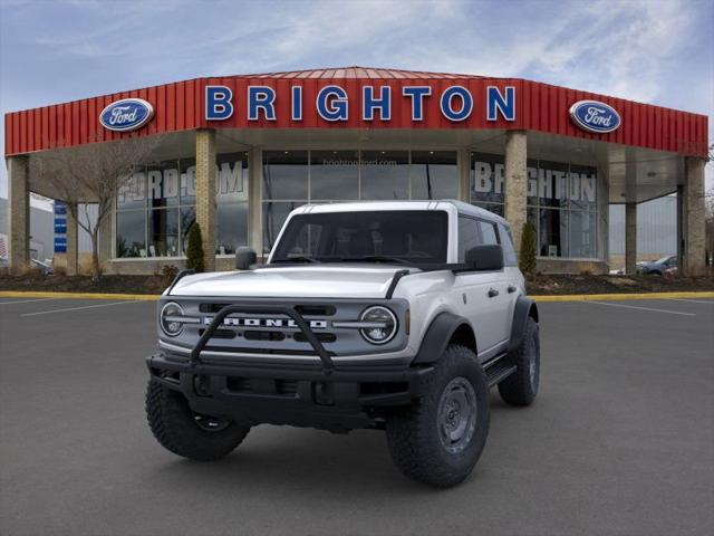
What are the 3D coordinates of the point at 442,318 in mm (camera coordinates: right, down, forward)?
(506, 301, 3744)

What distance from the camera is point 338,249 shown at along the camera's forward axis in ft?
16.1

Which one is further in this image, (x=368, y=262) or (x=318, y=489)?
(x=368, y=262)

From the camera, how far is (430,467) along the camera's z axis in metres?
3.47

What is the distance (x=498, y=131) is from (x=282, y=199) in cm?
827

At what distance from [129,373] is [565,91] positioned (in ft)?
60.2

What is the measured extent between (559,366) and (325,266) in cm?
452

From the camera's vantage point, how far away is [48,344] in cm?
974

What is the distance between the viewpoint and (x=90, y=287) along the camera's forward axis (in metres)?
20.6

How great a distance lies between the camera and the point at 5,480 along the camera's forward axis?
3.92 meters

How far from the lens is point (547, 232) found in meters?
26.0

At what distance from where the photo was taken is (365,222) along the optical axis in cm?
492

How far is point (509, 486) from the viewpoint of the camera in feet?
12.3

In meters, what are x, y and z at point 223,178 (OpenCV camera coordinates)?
(-5.23, -3.53, 24.80)

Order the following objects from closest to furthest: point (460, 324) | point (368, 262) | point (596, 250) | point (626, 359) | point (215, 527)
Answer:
point (215, 527) → point (460, 324) → point (368, 262) → point (626, 359) → point (596, 250)

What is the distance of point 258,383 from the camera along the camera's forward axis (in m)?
3.46

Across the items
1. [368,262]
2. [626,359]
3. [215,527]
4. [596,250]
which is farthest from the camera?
[596,250]

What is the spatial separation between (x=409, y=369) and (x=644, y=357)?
6180 mm

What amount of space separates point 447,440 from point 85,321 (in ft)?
35.8

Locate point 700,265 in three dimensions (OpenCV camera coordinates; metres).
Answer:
(13.35, -0.11, 24.58)

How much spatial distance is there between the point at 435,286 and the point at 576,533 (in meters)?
1.53

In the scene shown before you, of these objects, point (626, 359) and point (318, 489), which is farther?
point (626, 359)
